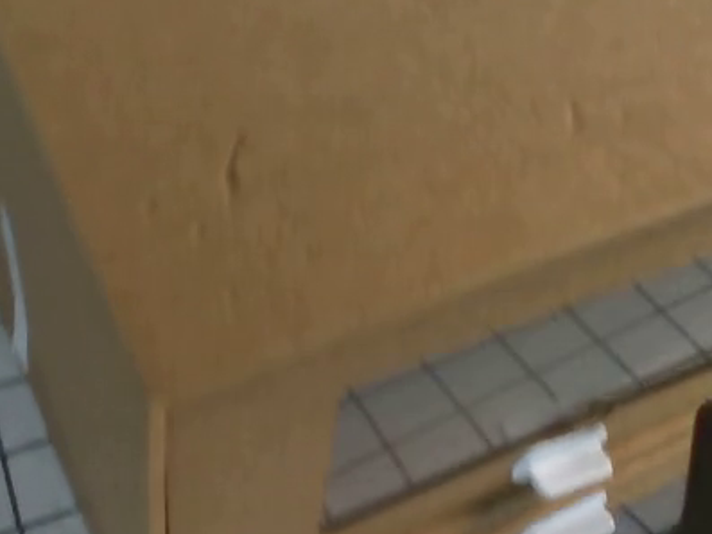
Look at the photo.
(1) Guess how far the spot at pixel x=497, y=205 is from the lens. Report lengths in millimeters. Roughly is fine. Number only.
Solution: 306
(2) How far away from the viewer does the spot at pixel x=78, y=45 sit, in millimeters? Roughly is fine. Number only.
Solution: 335
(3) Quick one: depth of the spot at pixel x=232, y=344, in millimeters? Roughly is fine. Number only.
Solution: 275
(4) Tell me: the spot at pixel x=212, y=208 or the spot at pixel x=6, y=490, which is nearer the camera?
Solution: spot at pixel x=212, y=208
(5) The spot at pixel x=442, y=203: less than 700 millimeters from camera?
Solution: Yep
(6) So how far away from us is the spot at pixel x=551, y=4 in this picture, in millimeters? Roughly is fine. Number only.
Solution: 365
